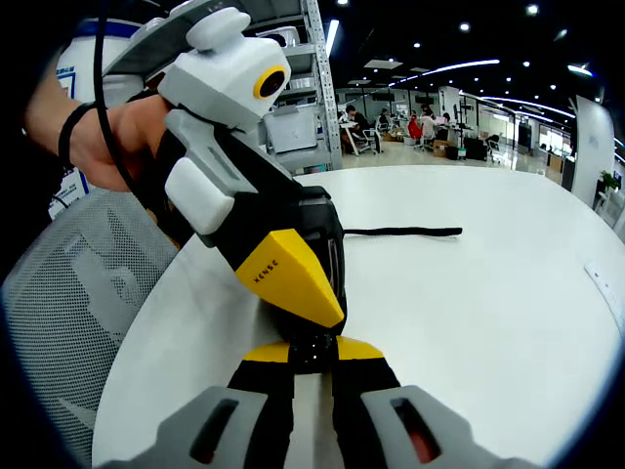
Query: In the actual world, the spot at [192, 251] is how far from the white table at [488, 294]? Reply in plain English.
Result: I get 13.6 inches.
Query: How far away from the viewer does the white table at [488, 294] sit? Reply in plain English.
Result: About 5.0 inches from the camera.
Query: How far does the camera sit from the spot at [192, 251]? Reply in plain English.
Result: 10.0 inches, roughly.
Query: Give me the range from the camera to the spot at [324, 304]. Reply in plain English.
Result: Around 3.3 inches.
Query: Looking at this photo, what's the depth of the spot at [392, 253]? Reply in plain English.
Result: Maybe 7.6 inches.
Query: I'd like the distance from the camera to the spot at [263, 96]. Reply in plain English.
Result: 4.3 inches, roughly.
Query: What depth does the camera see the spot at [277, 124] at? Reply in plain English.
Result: The camera is 38.8 inches from the spot at [277, 124].
